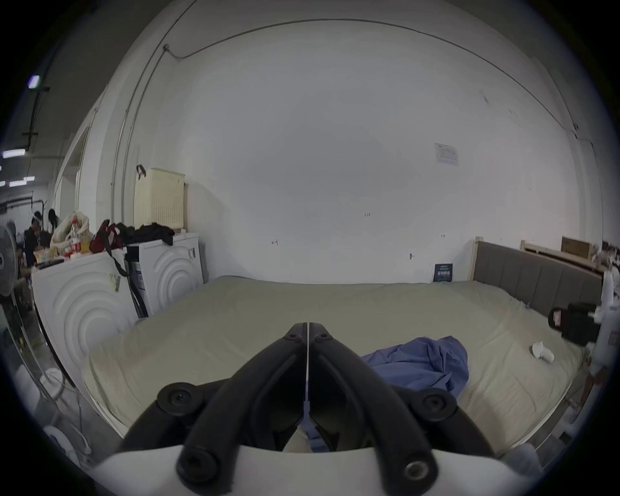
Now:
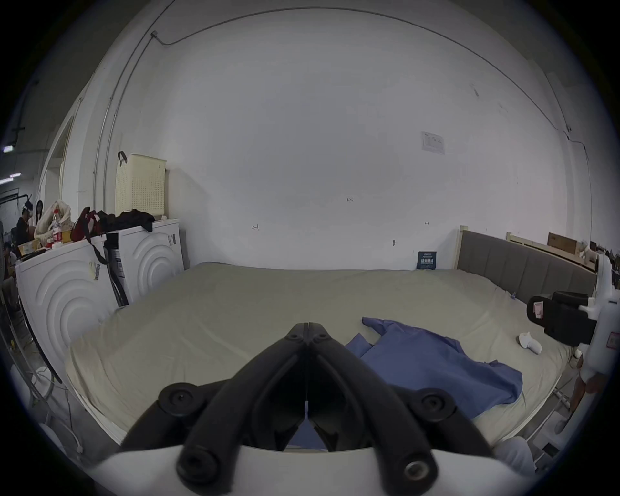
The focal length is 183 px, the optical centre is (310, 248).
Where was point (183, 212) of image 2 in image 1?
[203, 226]
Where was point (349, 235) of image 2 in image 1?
[367, 250]
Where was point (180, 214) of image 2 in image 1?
[199, 228]
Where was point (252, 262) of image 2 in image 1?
[271, 276]
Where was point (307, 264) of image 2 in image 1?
[326, 278]
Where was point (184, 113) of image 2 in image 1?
[201, 128]
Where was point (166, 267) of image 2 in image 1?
[186, 280]
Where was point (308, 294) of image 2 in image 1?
[329, 310]
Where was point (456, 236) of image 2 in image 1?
[472, 247]
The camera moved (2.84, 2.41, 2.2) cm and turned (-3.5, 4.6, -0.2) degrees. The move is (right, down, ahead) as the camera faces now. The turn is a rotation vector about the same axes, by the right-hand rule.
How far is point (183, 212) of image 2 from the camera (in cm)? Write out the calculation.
Same point in image 1: (203, 226)
Lens distortion: too large to triangulate
Estimated depth ≈ 122.8 cm
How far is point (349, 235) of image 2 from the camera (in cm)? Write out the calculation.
Same point in image 1: (367, 250)
Lens distortion: small
Without the rotation = (367, 250) rotated by (3.5, -4.6, 0.2) degrees = (351, 239)
Shift in y = 239 - 235 = 4 px, too small to triangulate
Estimated depth ≈ 121.9 cm
